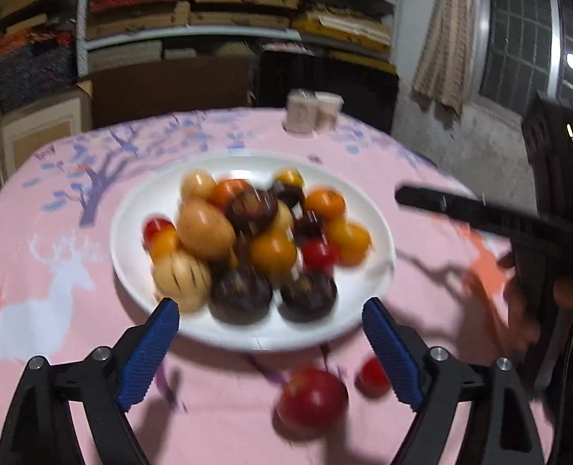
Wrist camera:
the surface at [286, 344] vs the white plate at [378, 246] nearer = The surface at [286, 344].
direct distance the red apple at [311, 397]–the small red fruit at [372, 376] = 50 millimeters.
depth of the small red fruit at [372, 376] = 137 millimeters.
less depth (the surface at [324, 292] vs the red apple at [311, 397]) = The red apple at [311, 397].
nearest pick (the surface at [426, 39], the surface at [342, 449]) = The surface at [342, 449].
